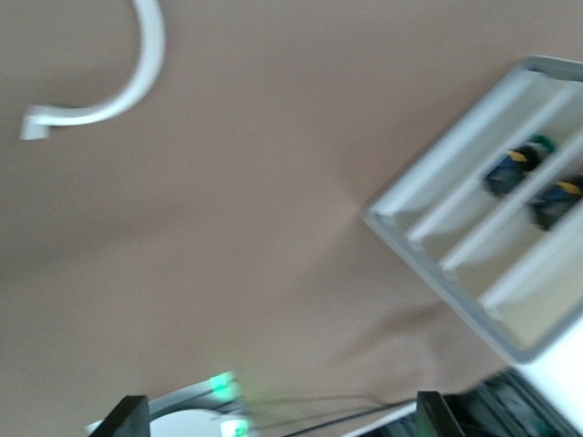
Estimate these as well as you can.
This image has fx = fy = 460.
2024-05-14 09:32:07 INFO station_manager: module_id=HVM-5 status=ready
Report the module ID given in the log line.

The module ID is HVM-5.

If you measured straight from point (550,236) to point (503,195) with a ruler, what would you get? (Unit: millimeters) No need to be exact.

The segment joining point (550,236) and point (503,195) has a length of 105 millimeters.

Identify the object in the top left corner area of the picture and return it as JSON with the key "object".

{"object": "a white, curved, hook-like strip or tube"}

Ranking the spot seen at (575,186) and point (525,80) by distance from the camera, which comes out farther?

From the camera's viewpoint, the farther of the spot seen at (575,186) and point (525,80) is point (525,80).

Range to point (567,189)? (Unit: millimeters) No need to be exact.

Point (567,189) is at a depth of 425 millimeters.

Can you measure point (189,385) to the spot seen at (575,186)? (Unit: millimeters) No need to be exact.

The Euclidean distance from point (189,385) to the spot seen at (575,186) measures 528 millimeters.

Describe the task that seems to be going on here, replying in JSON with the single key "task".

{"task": "possibly picking up small items from, or sorting them into, a divided container"}

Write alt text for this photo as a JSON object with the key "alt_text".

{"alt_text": "Blurry, tilted view of a beige surface with a curved white piece and a grey compartmented tray holding two small dark items"}

